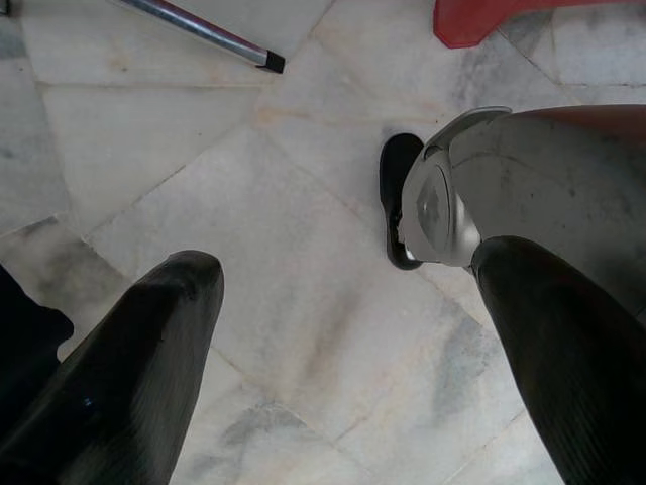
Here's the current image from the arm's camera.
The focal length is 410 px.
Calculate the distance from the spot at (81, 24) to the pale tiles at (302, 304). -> approximately 19.5 inches
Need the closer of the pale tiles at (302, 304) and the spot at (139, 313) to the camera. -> the spot at (139, 313)
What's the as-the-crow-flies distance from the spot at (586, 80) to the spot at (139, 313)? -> approximately 26.5 inches
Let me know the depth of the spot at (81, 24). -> approximately 21.8 inches
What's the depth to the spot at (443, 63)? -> approximately 22.2 inches
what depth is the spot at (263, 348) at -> approximately 24.8 inches
